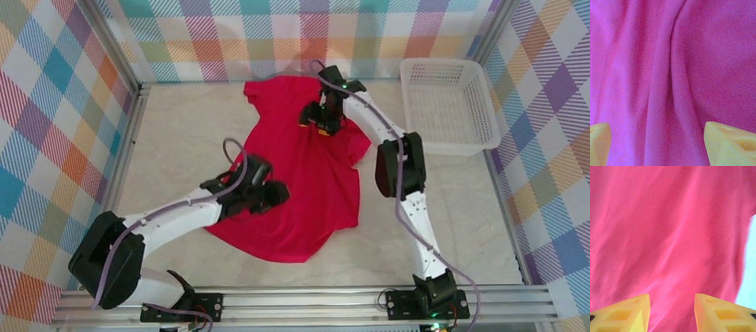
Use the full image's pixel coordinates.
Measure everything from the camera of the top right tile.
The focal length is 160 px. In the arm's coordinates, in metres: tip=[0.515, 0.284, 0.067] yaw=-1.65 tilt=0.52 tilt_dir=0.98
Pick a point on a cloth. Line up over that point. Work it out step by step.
Cloth: pixel (668, 47)
Spot straight below the gripper: (679, 103)
Offset right in the picture ≈ -0.010 m
Offset up in the picture ≈ 0.046 m
Picture right, in the arm's axes = (cos(yaw), sin(yaw)) = (cos(-1.65), sin(-1.65)) = (-0.079, -0.997)
Picture up, in the arm's axes = (-sin(yaw), cos(yaw)) = (0.997, -0.079)
Move = offset right · picture right + offset up · picture up = -0.010 · (-0.079, -0.997) + 0.046 · (0.997, -0.079) = (0.047, 0.006) m
Target = tip + move = (0.515, 0.284) + (0.047, 0.006) = (0.562, 0.290) m
Length of the move = √(0.047² + 0.006²) = 0.047 m
Lined up before the move (within 0.02 m)? 0.047 ≥ 0.02, so no
